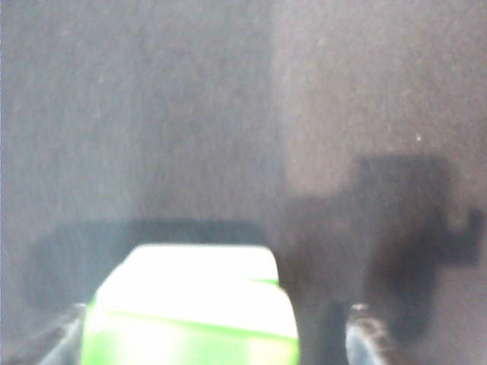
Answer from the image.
Compute the up-down displacement of the tile seen at column 191, row 312 from the gripper's pointing axis in the tool frame. (in centimetres) Number only. Count up as positive.

2.0

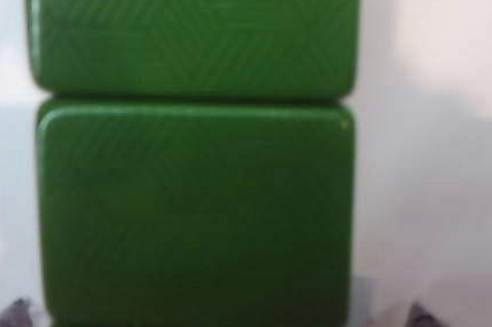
Compute the up-down displacement of the end tile seen at column 196, row 218 from the gripper's pointing axis in the tool frame. (in centimetres) Number only. Positive means up.

3.2

